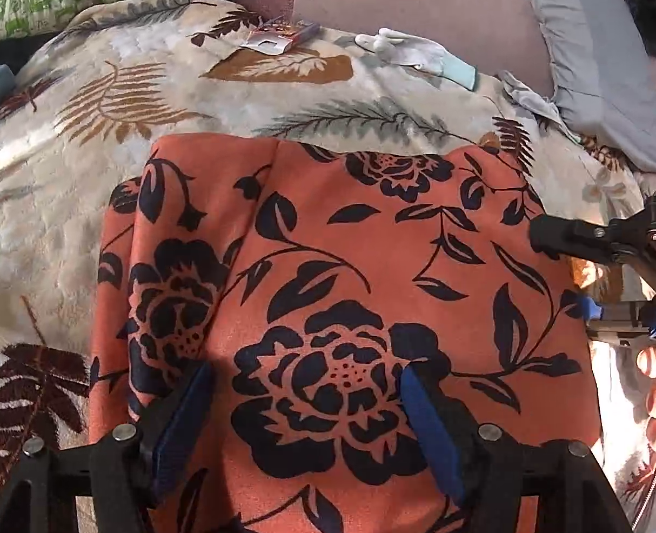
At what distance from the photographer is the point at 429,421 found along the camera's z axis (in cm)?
8.7

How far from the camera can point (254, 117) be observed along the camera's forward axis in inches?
9.91

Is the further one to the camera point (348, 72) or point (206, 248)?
point (348, 72)

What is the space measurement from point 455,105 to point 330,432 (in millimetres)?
385

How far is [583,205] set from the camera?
320 mm

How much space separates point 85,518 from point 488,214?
9.87 inches

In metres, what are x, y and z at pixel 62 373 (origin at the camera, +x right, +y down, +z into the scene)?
(-0.123, 0.049, 0.112)

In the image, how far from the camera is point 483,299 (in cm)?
13.8

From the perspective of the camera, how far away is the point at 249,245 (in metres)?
0.13

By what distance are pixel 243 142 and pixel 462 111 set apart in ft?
1.03

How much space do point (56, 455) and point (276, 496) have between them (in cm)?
7.1

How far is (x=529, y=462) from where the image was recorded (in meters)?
0.06

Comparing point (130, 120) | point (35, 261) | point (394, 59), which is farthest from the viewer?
point (394, 59)

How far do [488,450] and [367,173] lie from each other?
0.439 ft

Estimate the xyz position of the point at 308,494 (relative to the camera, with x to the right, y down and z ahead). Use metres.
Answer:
(-0.005, 0.075, 0.090)

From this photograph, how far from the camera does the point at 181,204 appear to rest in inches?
4.64

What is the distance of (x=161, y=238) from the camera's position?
0.357 feet

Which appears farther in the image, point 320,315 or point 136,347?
point 320,315

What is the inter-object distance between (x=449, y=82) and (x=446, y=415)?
43.7 cm

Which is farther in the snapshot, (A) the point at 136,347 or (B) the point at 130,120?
(B) the point at 130,120

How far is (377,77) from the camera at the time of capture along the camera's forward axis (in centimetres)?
33.1

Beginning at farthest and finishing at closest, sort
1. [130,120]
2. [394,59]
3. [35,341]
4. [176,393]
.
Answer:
1. [394,59]
2. [130,120]
3. [35,341]
4. [176,393]

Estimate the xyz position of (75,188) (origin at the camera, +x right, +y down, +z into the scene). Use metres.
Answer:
(-0.170, -0.056, 0.174)
